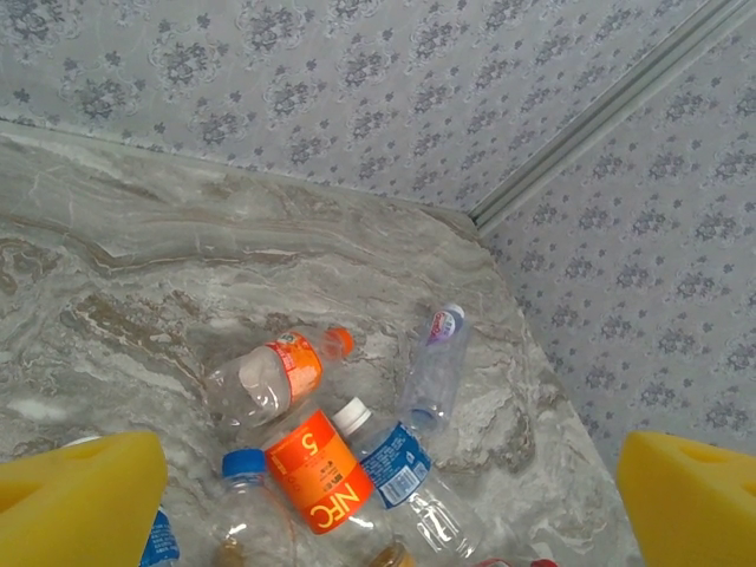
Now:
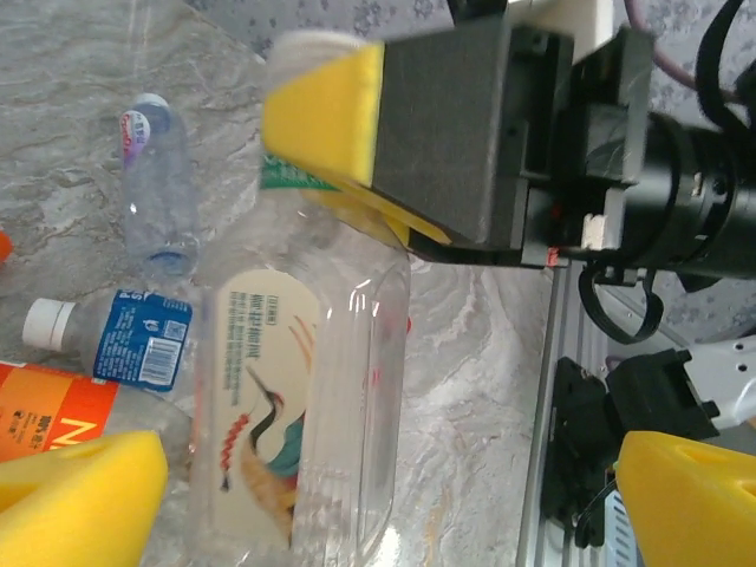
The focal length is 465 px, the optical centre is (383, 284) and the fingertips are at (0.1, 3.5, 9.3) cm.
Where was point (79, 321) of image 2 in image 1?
[369, 426]
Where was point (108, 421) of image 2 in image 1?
[364, 503]
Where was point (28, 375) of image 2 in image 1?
[341, 443]
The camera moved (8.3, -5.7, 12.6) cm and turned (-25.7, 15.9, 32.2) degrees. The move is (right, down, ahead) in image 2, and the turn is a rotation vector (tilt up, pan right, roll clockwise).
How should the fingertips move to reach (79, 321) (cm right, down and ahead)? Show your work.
In image 1: (369, 426)
Lens distortion: small
With the camera's turn undone = (369, 426) rotated by (25.7, -15.9, -32.2) degrees = (264, 245)
Disparity in x = 264 − 79 = 185 px
Pixels from centre = 264 − 383 = -119 px
Depth = (focal length × move right − pixels from centre × move ahead) ÷ disparity = (465 × 8.3 − (-119) × 12.6) ÷ 185 = (3859.5 − (-1499.4)) ÷ 185 = 5358.9 ÷ 185 = 29.0 cm
Right of the camera ≈ -19.2 cm
Down from the camera ≈ 2.4 cm
Offset = (right, down, depth) − fingertips = (-19.2, 2.4, 29.0) − (0.1, 3.5, 9.3) = (-19.3, -1.1, 19.7) cm
Is that point where the fingertips would close? no
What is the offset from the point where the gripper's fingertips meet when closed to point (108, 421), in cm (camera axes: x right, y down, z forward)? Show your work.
In image 1: (364, 503)
Lens distortion: small
With the camera's turn undone = (364, 503) rotated by (25.7, -15.9, -32.2) degrees = (301, 304)
Disparity in x = 301 − 108 = 193 px
Pixels from centre = 301 − 383 = -82 px
Depth = (focal length × move right − pixels from centre × move ahead) ÷ disparity = (465 × 8.3 − (-82) × 12.6) ÷ 193 = (3859.5 − (-1033.2)) ÷ 193 = 4892.7 ÷ 193 = 25.4 cm
Right of the camera ≈ -15.3 cm
Down from the camera ≈ 7.5 cm
Offset = (right, down, depth) − fingertips = (-15.3, 7.5, 25.4) − (0.1, 3.5, 9.3) = (-15.4, 4.0, 16.1) cm
Is that point where the fingertips would close? no
